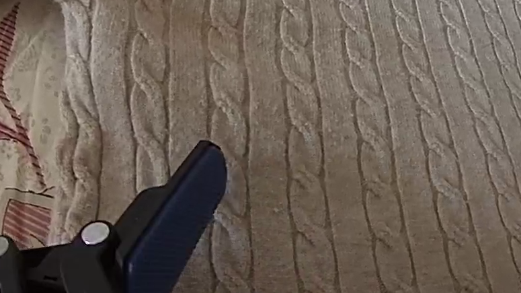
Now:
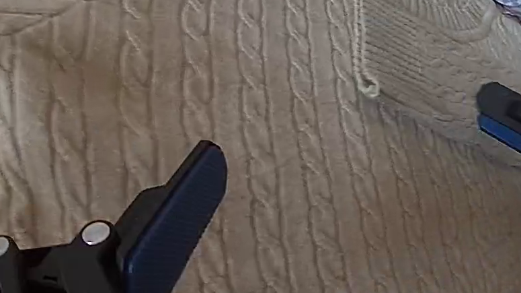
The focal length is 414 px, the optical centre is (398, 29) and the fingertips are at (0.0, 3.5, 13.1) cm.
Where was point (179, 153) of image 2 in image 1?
[274, 88]
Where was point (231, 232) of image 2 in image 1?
[333, 176]
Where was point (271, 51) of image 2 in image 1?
[372, 2]
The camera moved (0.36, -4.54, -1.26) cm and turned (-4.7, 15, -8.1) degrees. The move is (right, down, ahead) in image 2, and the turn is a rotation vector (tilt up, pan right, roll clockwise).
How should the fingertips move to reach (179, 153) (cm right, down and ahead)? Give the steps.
In image 1: (274, 88)
Lens distortion: too large to triangulate
Estimated depth ~ 13.6 cm
Right of the camera ~ -8.3 cm
Down from the camera ~ 4.7 cm
Offset = (right, down, depth) - fingertips = (-8.3, 4.7, 13.6) - (0.0, 3.5, 13.1) = (-8.3, 1.2, 0.5) cm
Would the fingertips close on that exact spot? no
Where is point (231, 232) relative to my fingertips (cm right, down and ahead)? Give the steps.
In image 1: (333, 176)
Lens distortion: too large to triangulate
Estimated depth ~ 13.4 cm
Right of the camera ~ -6.3 cm
Down from the camera ~ 7.7 cm
Offset = (right, down, depth) - fingertips = (-6.3, 7.7, 13.4) - (0.0, 3.5, 13.1) = (-6.3, 4.2, 0.3) cm
Would the fingertips close on that exact spot? no
